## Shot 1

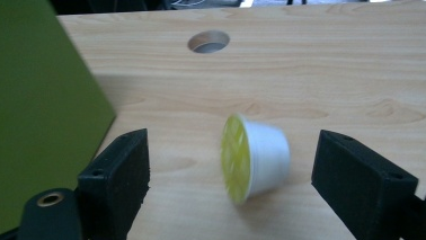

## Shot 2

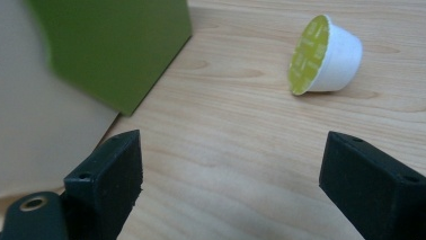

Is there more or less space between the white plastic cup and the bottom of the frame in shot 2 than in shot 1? More.
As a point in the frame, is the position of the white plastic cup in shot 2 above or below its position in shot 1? Above.
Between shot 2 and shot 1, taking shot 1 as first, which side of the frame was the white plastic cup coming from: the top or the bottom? The bottom.
